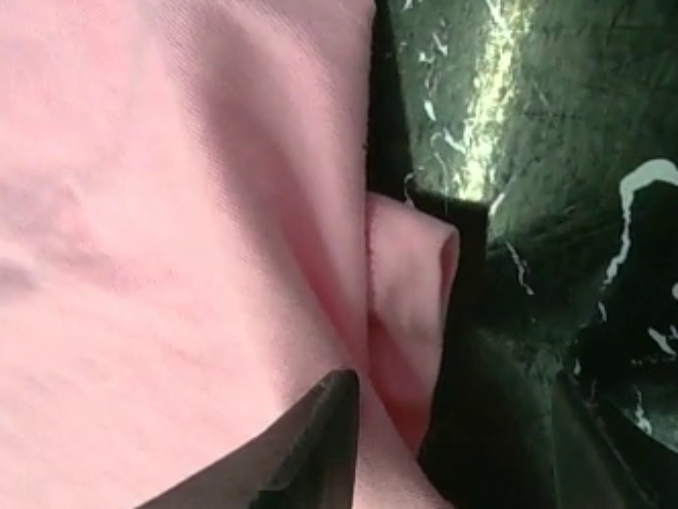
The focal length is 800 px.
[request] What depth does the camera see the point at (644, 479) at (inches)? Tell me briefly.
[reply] 3.4 inches from the camera.
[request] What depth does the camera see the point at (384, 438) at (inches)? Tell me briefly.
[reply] 6.3 inches from the camera.
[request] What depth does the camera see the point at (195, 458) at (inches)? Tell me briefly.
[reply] 8.7 inches from the camera.
